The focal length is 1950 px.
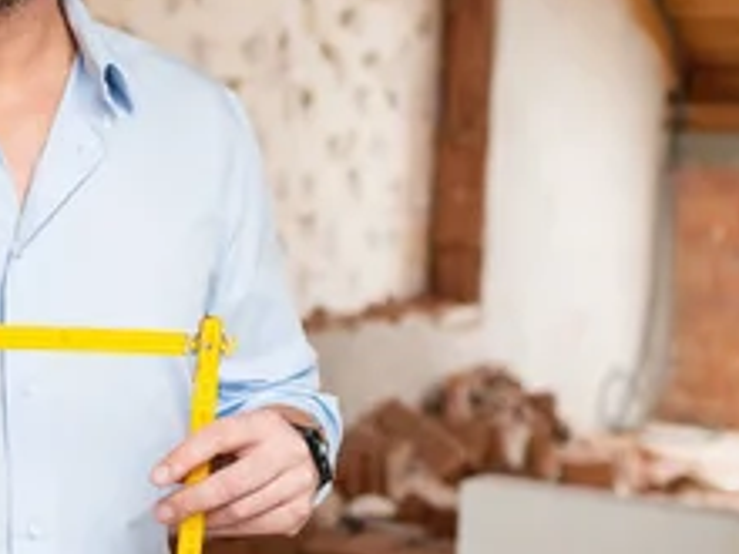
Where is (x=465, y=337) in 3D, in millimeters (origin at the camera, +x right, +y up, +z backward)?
(365, -232, -7502)

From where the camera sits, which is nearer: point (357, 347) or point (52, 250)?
point (52, 250)

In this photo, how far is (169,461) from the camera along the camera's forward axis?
133cm

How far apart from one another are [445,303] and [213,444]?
613cm

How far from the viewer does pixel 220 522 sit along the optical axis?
1380mm

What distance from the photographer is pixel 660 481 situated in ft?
24.7

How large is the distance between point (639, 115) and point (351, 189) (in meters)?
2.33

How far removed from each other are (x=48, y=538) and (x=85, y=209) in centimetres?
25

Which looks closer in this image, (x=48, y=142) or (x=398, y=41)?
(x=48, y=142)

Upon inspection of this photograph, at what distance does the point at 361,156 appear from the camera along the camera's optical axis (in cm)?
700

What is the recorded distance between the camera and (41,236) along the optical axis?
1.41m

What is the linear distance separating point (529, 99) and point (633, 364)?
175 centimetres

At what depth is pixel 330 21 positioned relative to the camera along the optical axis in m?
6.71

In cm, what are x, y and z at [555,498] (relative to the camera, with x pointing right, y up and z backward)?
(35, -41, -365)

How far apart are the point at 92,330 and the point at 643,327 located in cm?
797

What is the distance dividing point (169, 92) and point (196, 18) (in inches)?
174

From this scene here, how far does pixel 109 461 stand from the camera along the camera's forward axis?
1.43m

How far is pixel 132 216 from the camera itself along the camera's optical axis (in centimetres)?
147

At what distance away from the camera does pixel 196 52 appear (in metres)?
5.91

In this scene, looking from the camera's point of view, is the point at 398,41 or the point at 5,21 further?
the point at 398,41

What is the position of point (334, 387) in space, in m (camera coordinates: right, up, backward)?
(-0.12, -0.37, -6.58)

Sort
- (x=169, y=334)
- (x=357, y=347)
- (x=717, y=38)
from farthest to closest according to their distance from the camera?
(x=717, y=38) → (x=357, y=347) → (x=169, y=334)

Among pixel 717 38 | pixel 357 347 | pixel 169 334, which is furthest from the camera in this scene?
pixel 717 38
